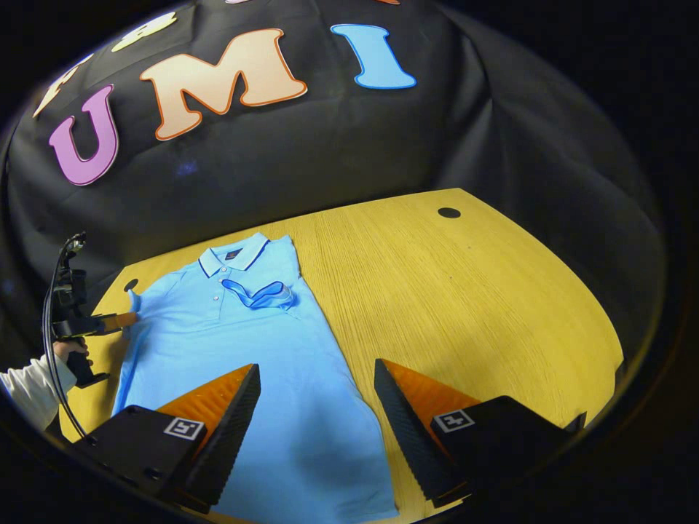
Q: Depth of the wooden table at pixel (x=474, y=291) from the viewer? Answer in a sentence.
A: In camera coordinates, the wooden table at pixel (x=474, y=291) has a depth of 314 mm.
Q: Compute the depth difference, the surface at (x=214, y=186) minus the surface at (x=415, y=417). Answer in a sentence.
A: Along the viewing axis, the surface at (x=214, y=186) lies beyond the surface at (x=415, y=417) by 374 mm.
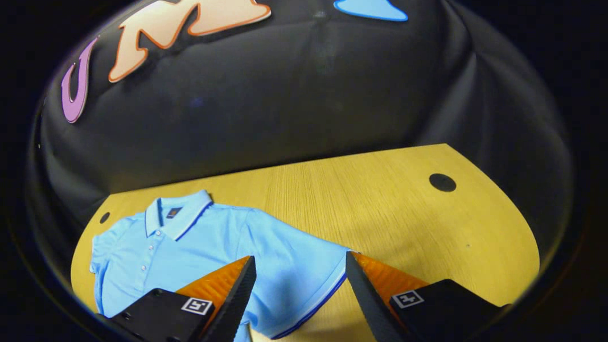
Q: Depth of the wooden tabletop at pixel (x=390, y=197) from the viewer? Answer in a sentence.
A: In camera coordinates, the wooden tabletop at pixel (x=390, y=197) has a depth of 247 mm.
Q: Compute the depth difference, the surface at (x=234, y=163) minus the surface at (x=188, y=280). Answer in a sentence.
A: Along the viewing axis, the surface at (x=234, y=163) lies beyond the surface at (x=188, y=280) by 203 mm.
